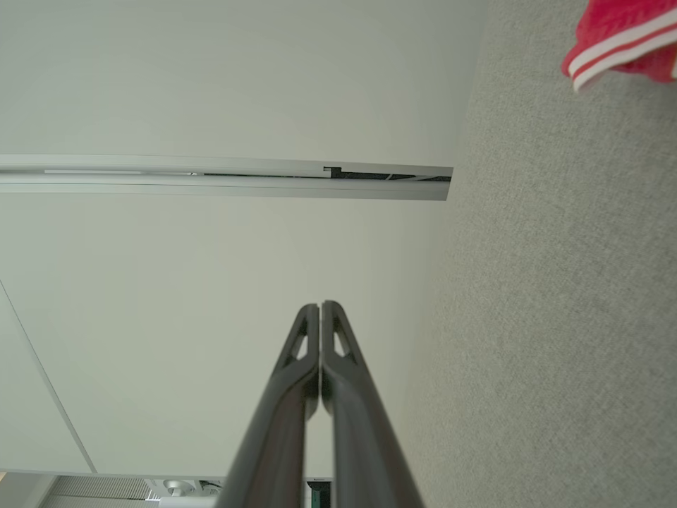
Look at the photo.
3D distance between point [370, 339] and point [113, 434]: 76.7 cm
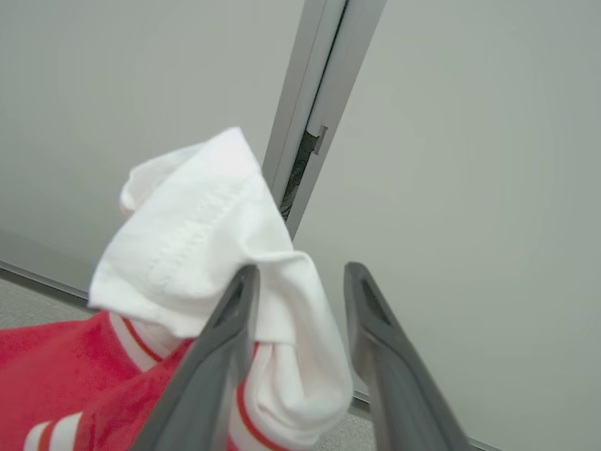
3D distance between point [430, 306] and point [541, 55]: 31.7 cm
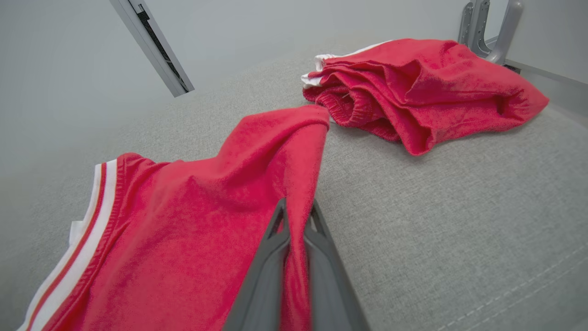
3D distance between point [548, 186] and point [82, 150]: 53.4 cm
